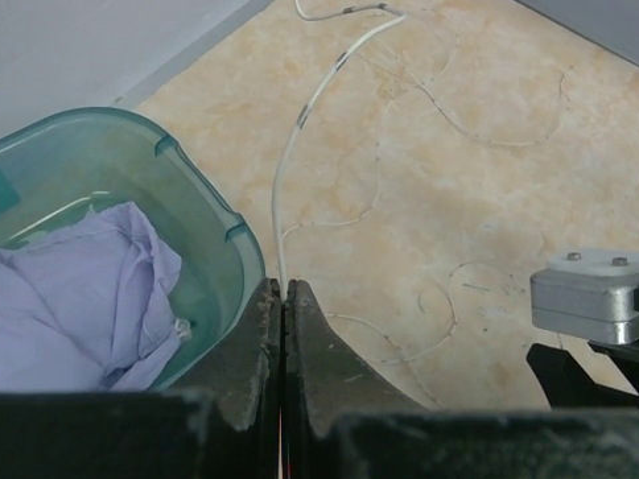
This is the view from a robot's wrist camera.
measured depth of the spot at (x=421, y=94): 62.1 cm
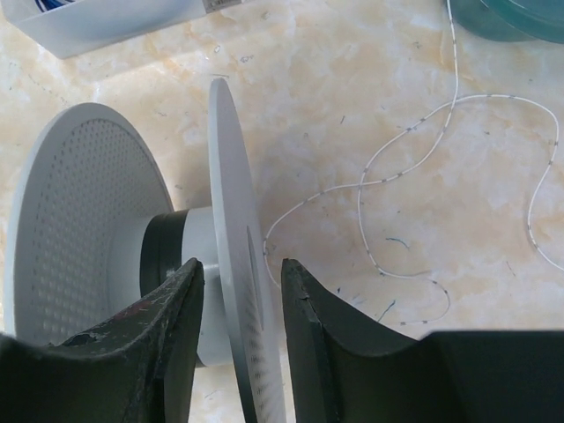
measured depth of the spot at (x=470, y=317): 29.8 cm
